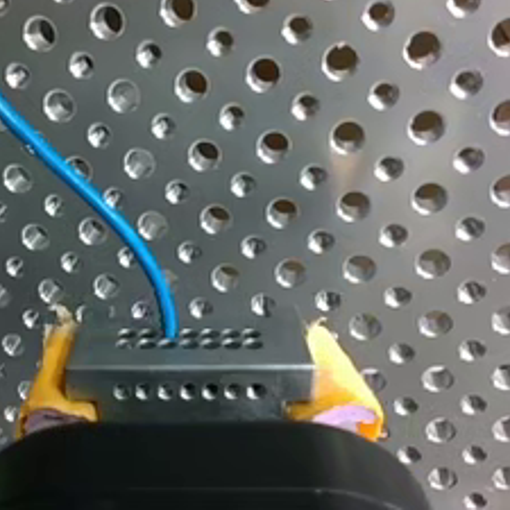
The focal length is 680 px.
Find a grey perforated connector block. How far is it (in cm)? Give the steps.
Position in the image: (223, 375)
Endpoints: (66, 374), (310, 362)
Size in the image = sqrt((310 - 66)^2 + (374 - 362)^2) = 244 px
Physical size ≈ 4.0 cm
Depth = focal length * physical size / size in the image = 680 * 4.0 / 244 = 11.1 cm
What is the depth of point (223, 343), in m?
0.117
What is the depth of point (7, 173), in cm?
21.3
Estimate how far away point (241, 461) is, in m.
0.079
